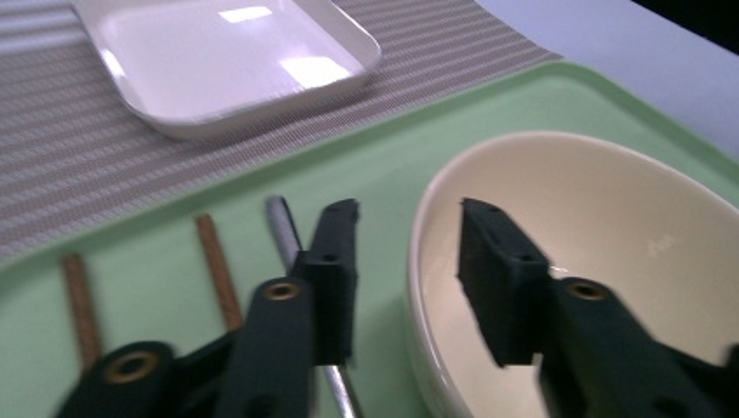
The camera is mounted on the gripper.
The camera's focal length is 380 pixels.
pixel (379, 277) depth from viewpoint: 16.1 cm.
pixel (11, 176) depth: 16.5 cm.
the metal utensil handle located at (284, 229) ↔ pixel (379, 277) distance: 4.7 cm.
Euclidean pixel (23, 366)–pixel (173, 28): 21.4 cm.
